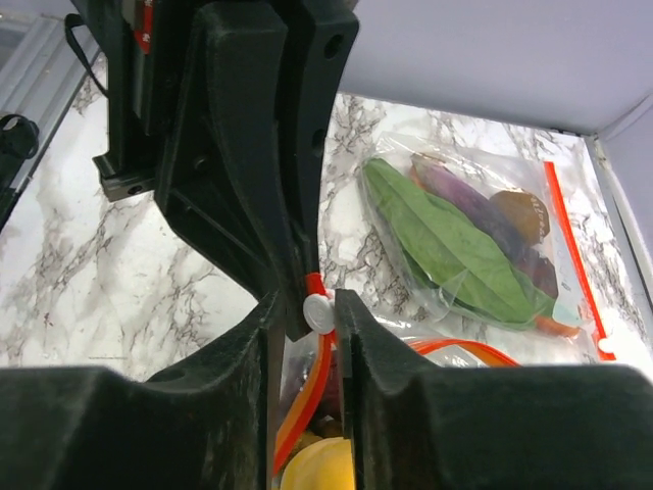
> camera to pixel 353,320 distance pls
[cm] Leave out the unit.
11
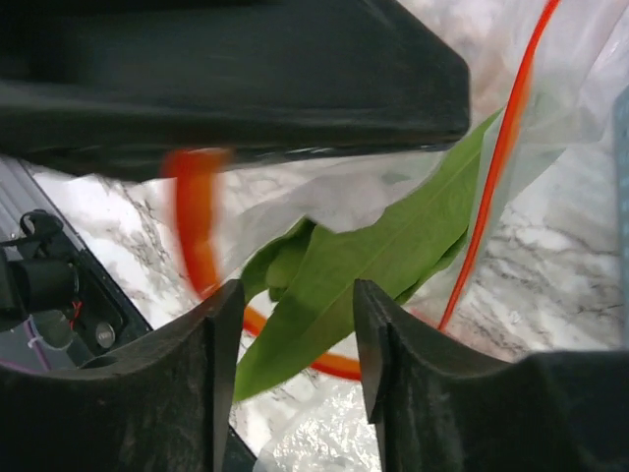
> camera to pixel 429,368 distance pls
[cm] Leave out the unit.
6
